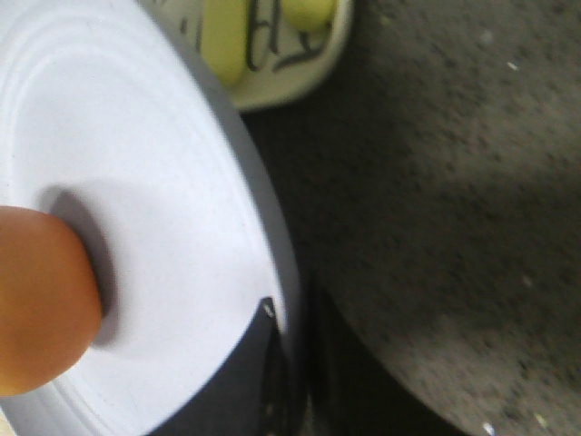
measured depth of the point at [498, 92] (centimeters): 14.2
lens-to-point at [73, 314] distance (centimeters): 17.3
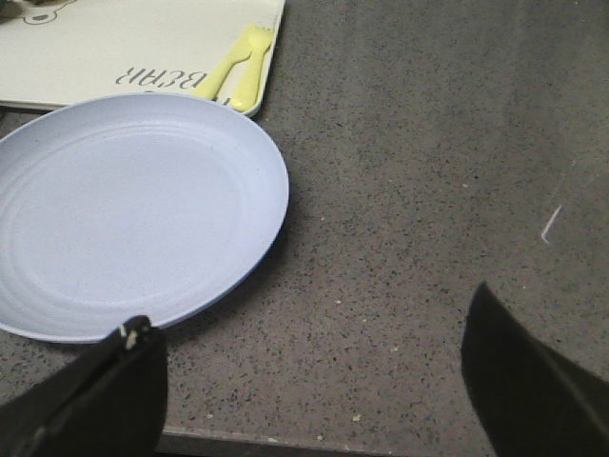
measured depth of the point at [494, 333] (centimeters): 9.8
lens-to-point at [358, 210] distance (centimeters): 35.9
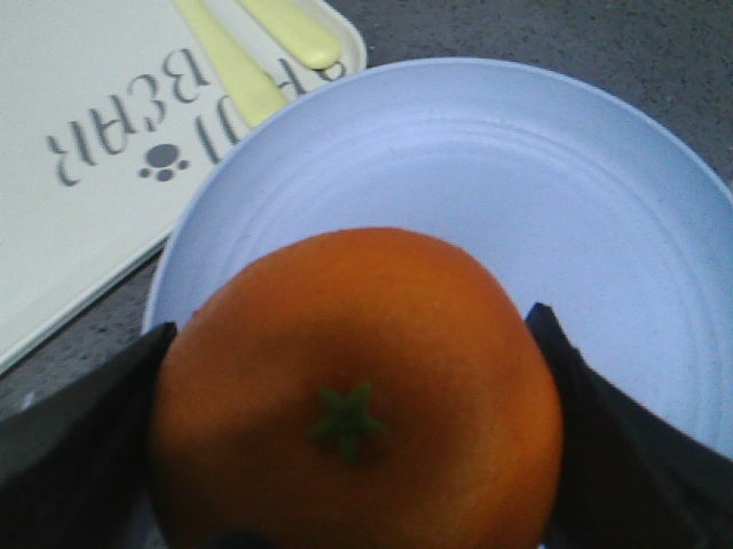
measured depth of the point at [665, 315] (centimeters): 22.3
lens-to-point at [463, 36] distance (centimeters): 29.1
